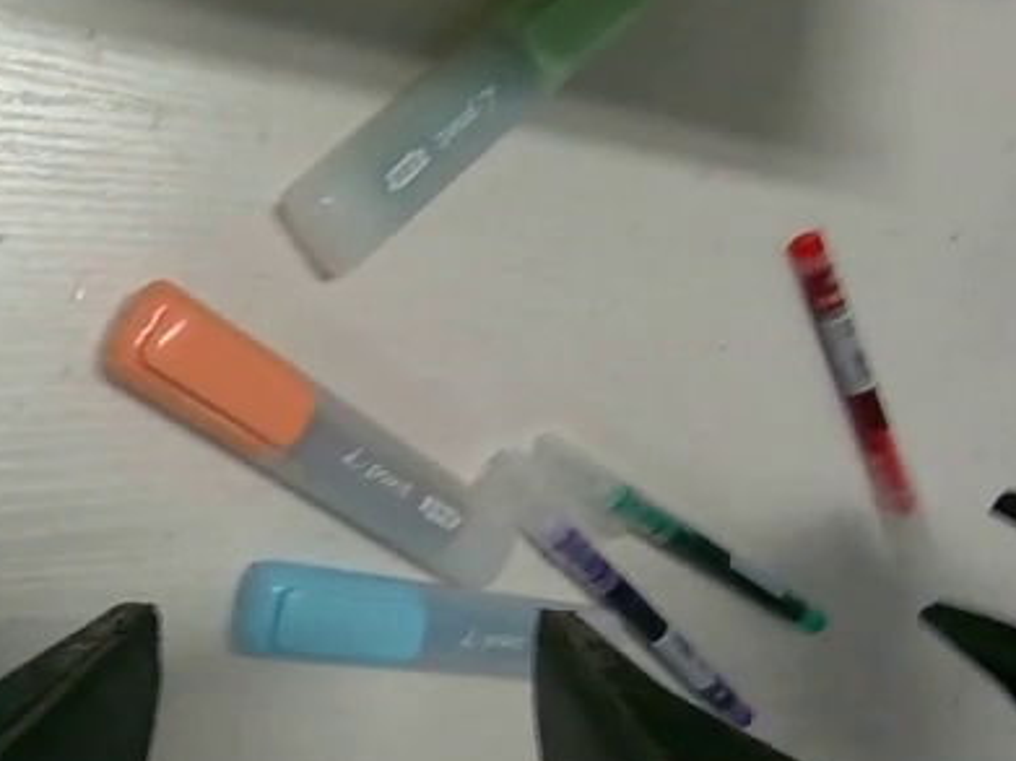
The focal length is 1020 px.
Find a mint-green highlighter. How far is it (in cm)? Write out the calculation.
Position in the image: (463, 105)
Endpoints: (434, 63), (497, 138)
Size in pixels = sqrt((497 - 434)^2 + (138 - 63)^2) = 98 px
Actual size ≈ 2.4 cm
Depth = focal length * actual size / size in pixels = 1020 * 2.4 / 98 = 25.0 cm
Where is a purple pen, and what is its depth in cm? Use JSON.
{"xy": [645, 622], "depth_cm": 31.1}
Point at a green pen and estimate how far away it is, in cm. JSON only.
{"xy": [710, 554], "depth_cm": 32.1}
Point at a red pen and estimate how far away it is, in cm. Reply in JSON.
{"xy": [848, 375], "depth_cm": 34.6}
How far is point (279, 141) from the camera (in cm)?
23.7
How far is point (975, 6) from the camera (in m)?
0.355
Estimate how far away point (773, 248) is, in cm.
32.3
